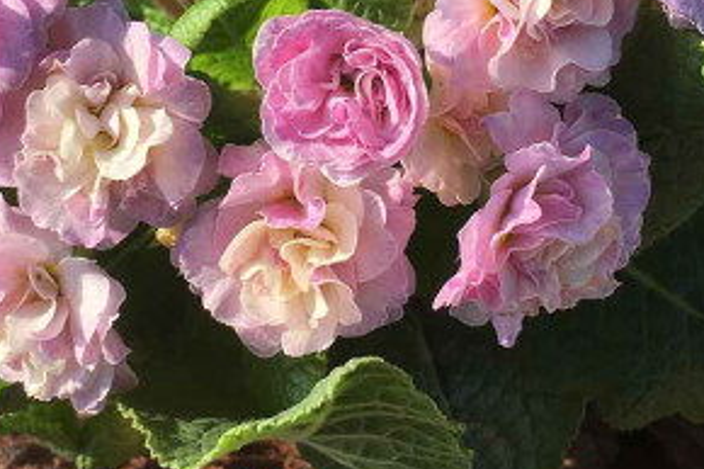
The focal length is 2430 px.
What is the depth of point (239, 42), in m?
0.405
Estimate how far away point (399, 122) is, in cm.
35.2
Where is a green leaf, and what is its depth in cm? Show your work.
Pixel: (341, 433)
Edge pixels: (129, 416), (462, 445)
Span in pixels = sqrt((462 - 129)^2 + (445 - 416)^2) = 334 px
Actual span ≈ 5.2 cm
Distance = focal length * actual span / span in pixels = 2430 * 5.2 / 334 = 37.8 cm
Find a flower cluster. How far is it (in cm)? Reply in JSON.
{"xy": [348, 108], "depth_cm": 35.3}
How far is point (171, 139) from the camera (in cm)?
36.4
